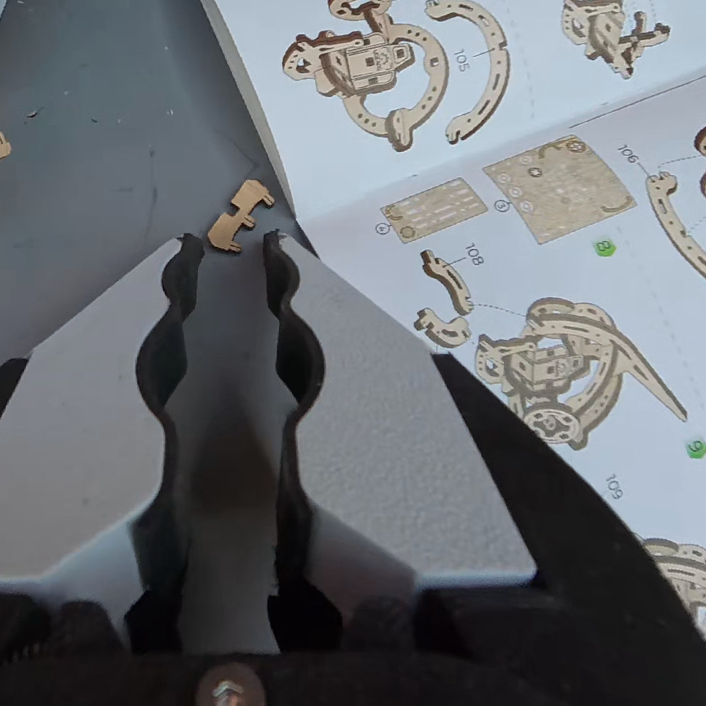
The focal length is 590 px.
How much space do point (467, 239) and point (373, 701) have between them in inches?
4.63

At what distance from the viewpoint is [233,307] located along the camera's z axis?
0.15 meters

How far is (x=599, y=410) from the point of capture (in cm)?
15.7

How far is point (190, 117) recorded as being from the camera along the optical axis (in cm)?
15.1

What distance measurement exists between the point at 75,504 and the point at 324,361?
4.3 centimetres

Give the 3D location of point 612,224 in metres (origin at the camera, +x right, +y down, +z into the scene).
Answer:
(0.062, -0.034, 0.159)

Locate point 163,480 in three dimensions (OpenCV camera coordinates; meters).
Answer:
(-0.025, 0.016, 0.073)

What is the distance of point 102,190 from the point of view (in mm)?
144

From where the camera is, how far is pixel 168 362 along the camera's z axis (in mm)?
100

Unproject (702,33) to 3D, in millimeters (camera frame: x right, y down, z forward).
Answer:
(93, -89, 175)

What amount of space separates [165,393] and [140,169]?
0.247ft

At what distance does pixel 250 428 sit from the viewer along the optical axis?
0.15 m

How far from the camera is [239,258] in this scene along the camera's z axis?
15.0 cm

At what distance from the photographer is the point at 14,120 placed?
141 mm

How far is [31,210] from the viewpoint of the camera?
140mm
